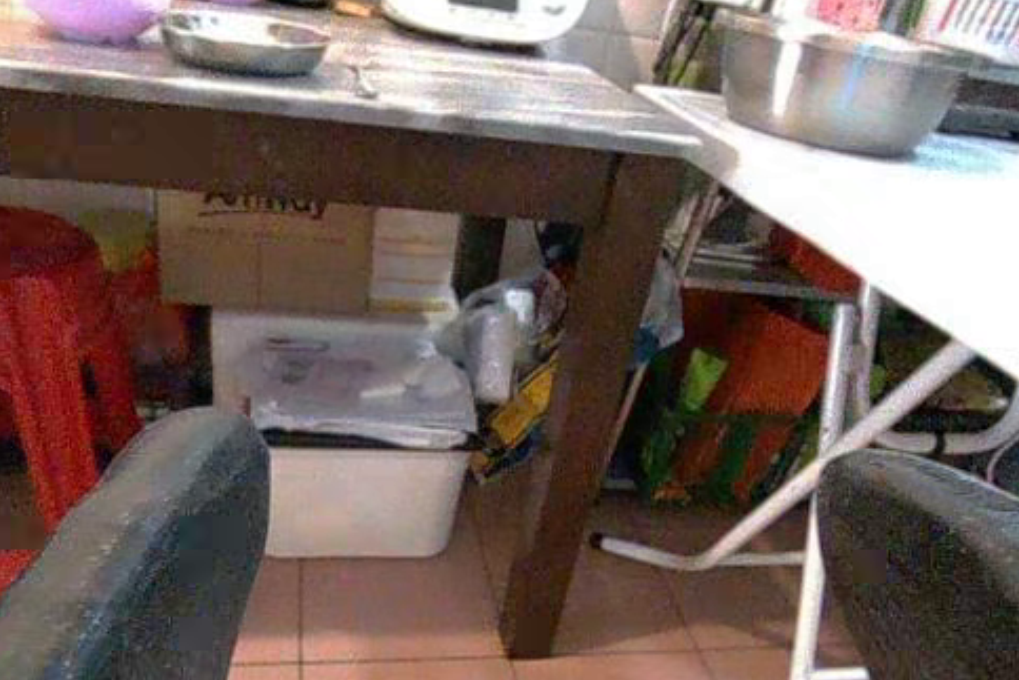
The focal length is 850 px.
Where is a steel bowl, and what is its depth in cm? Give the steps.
Pixel: (868, 93)
Endpoints: (723, 68), (950, 106)
Apparent span = √((950 - 723)² + (106 - 68)²) = 230 px
Physical span ≈ 23.1 cm
Distance = focal length × physical span / apparent span = 850 × 23.1 / 230 = 85.4 cm
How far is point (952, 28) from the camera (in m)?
1.122
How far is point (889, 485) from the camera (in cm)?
8.9
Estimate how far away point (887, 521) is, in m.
0.087
